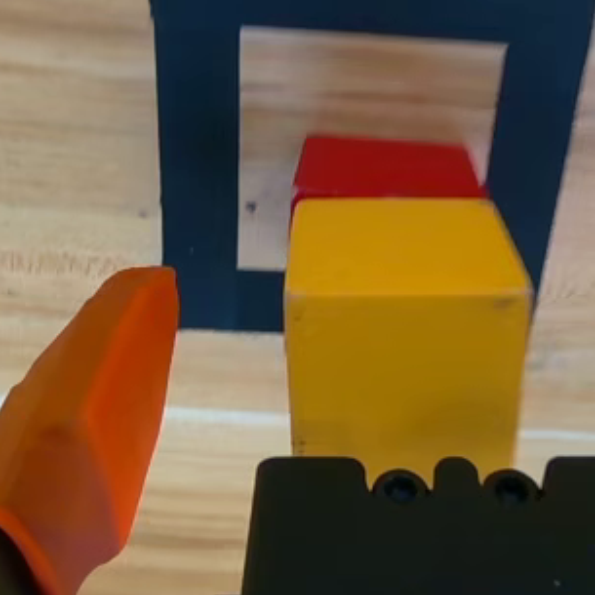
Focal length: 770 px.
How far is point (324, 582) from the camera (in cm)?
7.0
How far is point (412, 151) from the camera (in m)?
0.184
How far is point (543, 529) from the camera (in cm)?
7.5
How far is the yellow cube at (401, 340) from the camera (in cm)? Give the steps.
True size ≈ 3.7 cm
Edges: (285, 340), (527, 340)
Apparent size = 527 - 285 = 242 px
Depth = focal length · true size / apparent size = 770 · 3.7 / 242 = 11.8 cm
